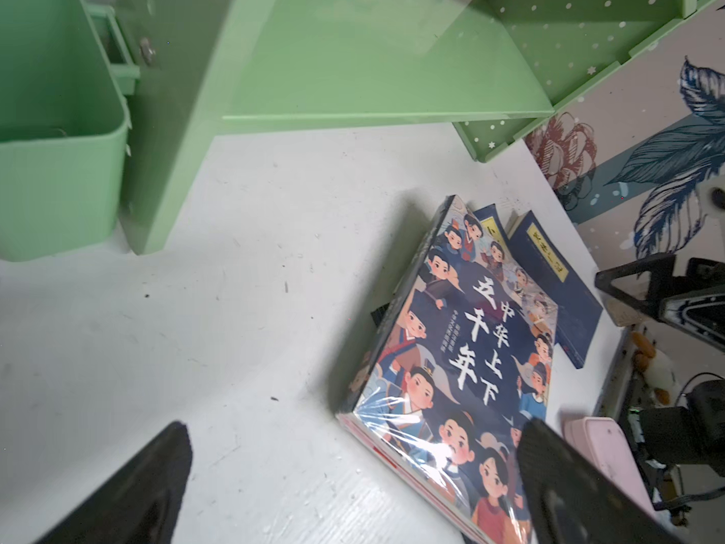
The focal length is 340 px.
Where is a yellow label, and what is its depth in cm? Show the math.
Pixel: (536, 236)
Opposite edges: (529, 226), (566, 277)
Apparent size = sqrt((566 - 529)^2 + (277 - 226)^2) = 63 px
True size: about 9.4 cm
Distance = focal length * true size / apparent size = 340 * 9.4 / 63 = 50.7 cm
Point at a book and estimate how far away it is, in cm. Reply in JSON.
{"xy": [448, 388], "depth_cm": 26.3}
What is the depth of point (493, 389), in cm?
28.7
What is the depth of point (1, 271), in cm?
17.2
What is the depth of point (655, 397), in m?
0.570
